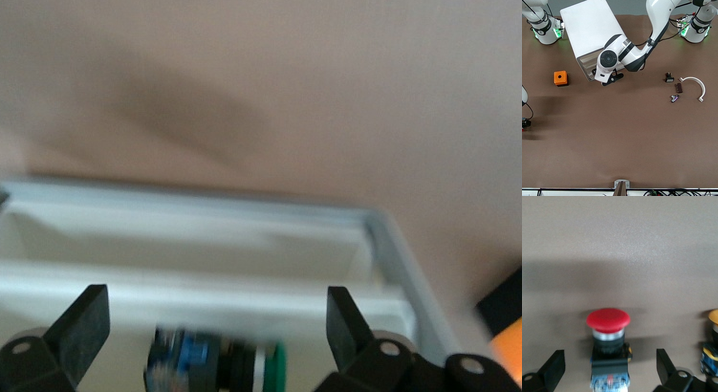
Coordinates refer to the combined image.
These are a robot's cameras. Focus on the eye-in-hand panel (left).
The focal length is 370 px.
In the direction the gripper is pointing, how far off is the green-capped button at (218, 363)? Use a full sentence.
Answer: The forward distance from the fingertips along the tool axis to the green-capped button at (218, 363) is 0.029 metres.
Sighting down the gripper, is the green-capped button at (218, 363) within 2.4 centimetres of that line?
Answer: No
